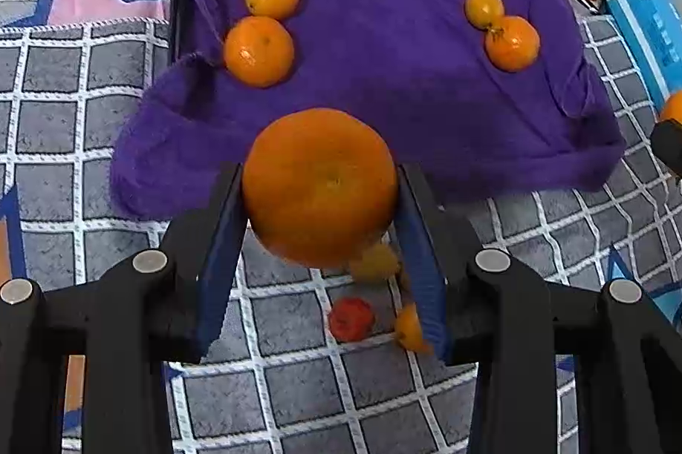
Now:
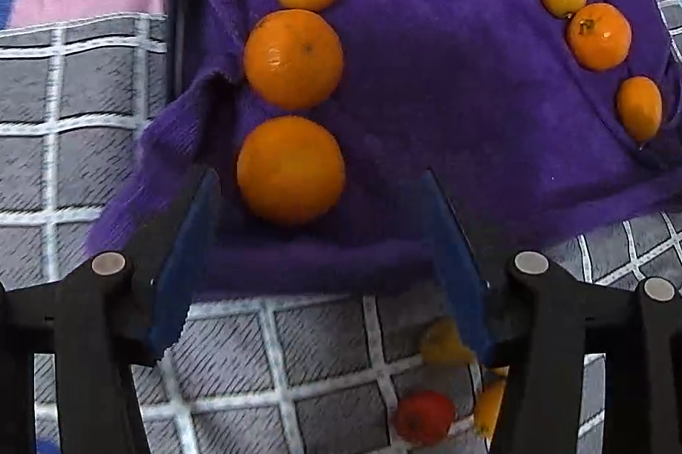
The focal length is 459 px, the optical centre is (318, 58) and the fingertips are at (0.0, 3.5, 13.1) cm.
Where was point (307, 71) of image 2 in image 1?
[265, 58]
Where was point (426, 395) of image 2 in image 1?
[352, 302]
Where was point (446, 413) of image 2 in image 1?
[367, 317]
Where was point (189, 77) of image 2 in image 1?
[179, 58]
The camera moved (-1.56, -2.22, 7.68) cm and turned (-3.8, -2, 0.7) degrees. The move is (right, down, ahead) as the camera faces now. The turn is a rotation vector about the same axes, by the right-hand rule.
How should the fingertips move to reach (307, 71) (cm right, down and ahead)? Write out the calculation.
In image 1: (265, 58)
Lens distortion: small
Without the rotation = (265, 58) rotated by (3.8, 2, -0.7) degrees = (281, 28)
Shift in y = 28 - 71 = -43 px
Pixels from centre = 28 - 58 = -30 px
Depth = (focal length * move down - pixels from centre * move ahead) / shift = (459 * (-2.22) - (-30) * 7.68) / (-43) = (-1018.98 - (-230.4)) / (-43) = -788.58 / (-43) = 18.3 cm
Right of the camera = (x - centre x) * depth / focal length = (307 - 318) * 18.3 / 459 = -0.4 cm
Down from the camera = (y - centre y) * depth / focal length = (71 - 58) * 18.3 / 459 = 0.5 cm
Offset = (right, down, depth) - fingertips = (-0.4, 0.5, 18.3) - (0.0, 3.5, 13.1) = (-0.4, -3.0, 5.2) cm
Between the fingers? no
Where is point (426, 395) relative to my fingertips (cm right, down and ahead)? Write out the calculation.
In image 1: (352, 302)
Lens distortion: too large to triangulate
Estimated depth ~ 13.6 cm
Right of the camera ~ 4.1 cm
Down from the camera ~ 12.9 cm
Offset = (right, down, depth) - fingertips = (4.1, 12.9, 13.6) - (0.0, 3.5, 13.1) = (4.1, 9.4, 0.5) cm
Between the fingers? no
